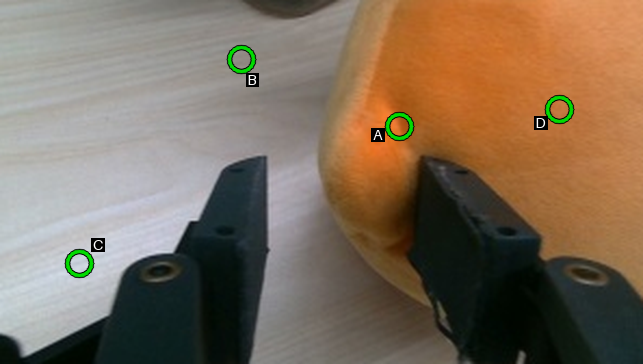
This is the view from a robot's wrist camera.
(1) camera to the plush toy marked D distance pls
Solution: Estimated at 117 mm.
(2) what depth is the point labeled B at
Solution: Somewhere near 230 mm.
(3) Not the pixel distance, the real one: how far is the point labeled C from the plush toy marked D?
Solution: Just about 159 mm.
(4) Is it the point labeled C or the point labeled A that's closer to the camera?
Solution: That would be the point labeled A.
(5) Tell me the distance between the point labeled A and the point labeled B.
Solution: Just about 144 mm.
